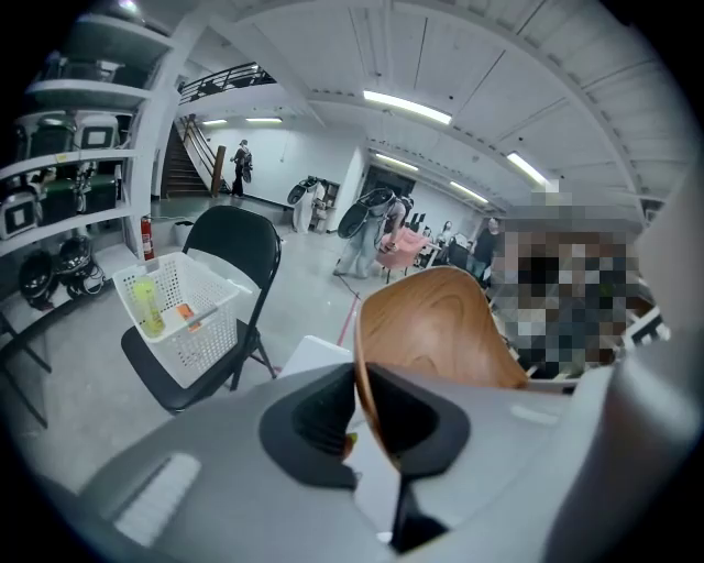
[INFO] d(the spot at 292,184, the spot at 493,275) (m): 5.62
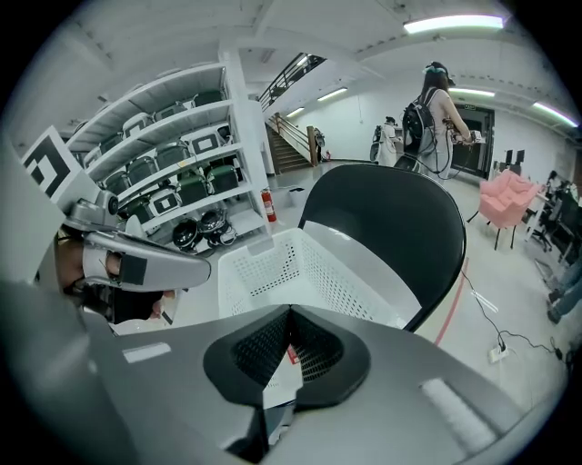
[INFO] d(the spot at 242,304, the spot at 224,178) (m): 1.24
